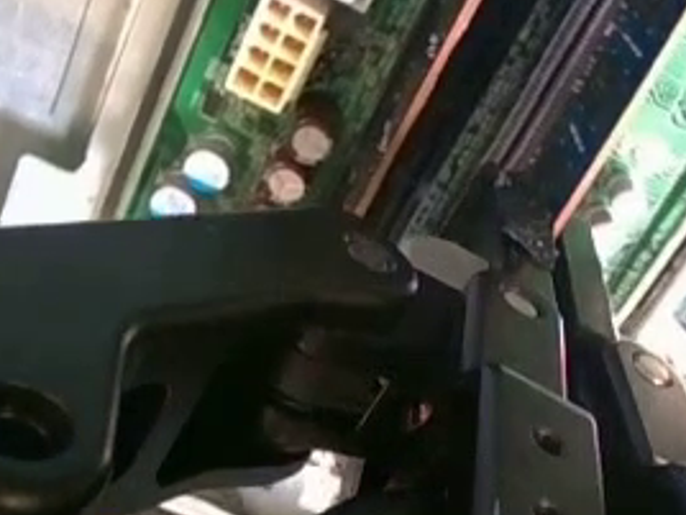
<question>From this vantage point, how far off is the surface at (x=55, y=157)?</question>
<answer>It's roughly 20.9 centimeters from the lens.</answer>
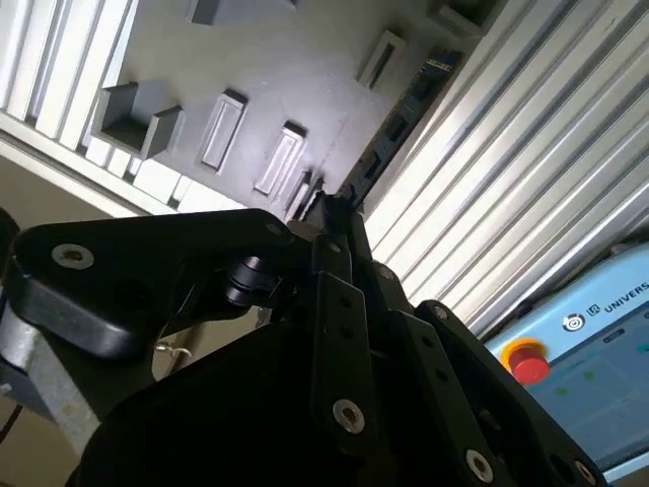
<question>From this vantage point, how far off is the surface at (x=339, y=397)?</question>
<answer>It's roughly 6.5 centimeters from the lens.</answer>
